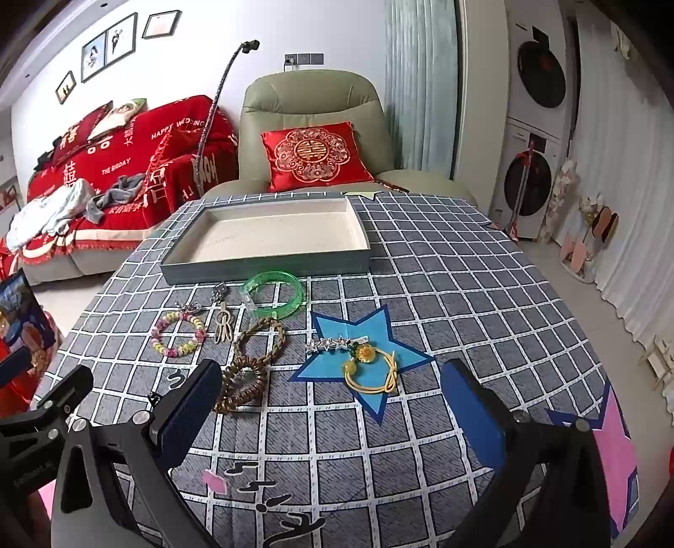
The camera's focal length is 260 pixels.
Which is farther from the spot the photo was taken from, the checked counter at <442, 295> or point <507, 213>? Looks like point <507, 213>.
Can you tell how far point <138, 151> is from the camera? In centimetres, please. The camera is 119.2 centimetres from point <138, 151>.
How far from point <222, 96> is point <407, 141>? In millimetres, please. 1279 millimetres
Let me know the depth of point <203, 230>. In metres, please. Point <203, 230> sits about 0.445 metres away.
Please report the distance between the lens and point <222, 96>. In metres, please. 1.312 metres from the camera.
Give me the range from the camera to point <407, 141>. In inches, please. Point <407, 141> sits about 46.1 inches away.
